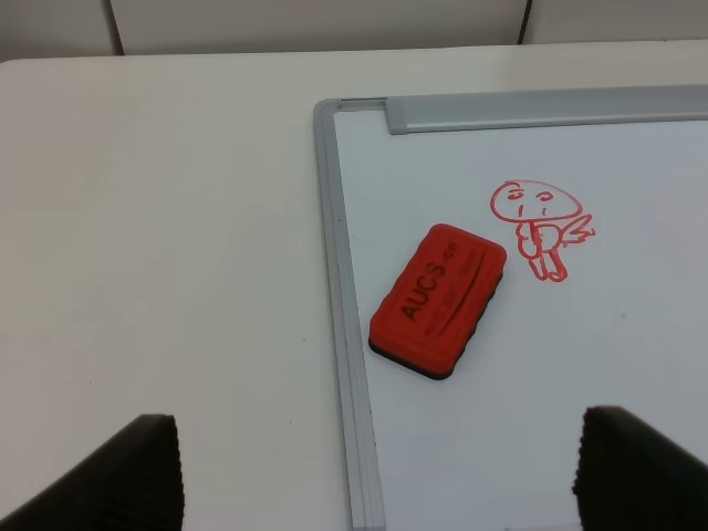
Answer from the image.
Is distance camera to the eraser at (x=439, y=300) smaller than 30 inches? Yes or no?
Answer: Yes
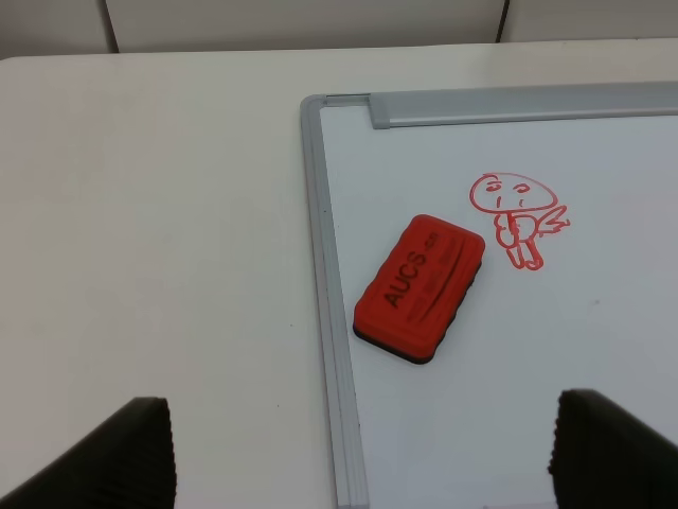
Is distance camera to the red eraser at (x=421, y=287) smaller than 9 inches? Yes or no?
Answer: No
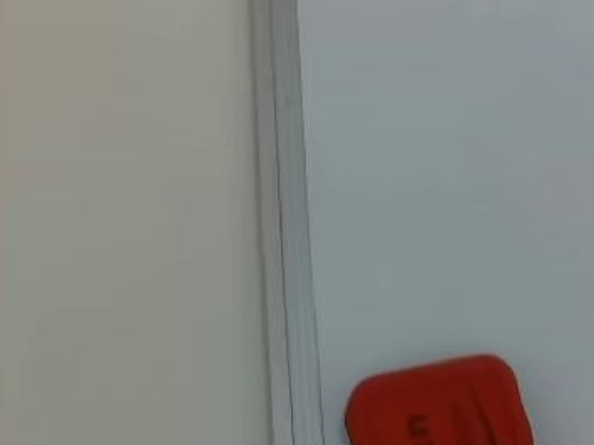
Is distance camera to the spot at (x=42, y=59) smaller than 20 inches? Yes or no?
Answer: Yes
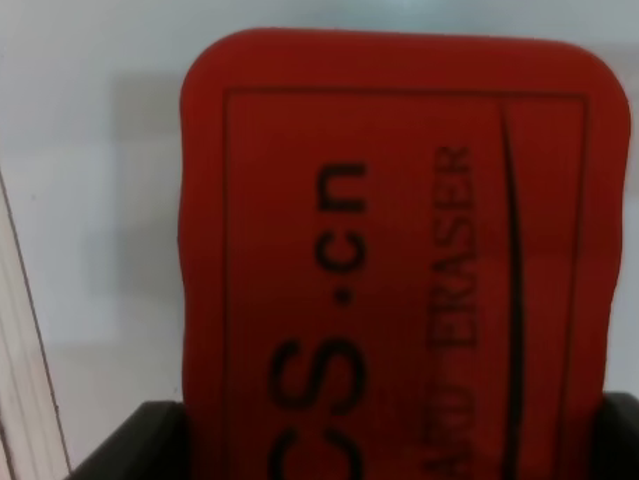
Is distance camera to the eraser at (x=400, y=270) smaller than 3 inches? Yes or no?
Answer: No
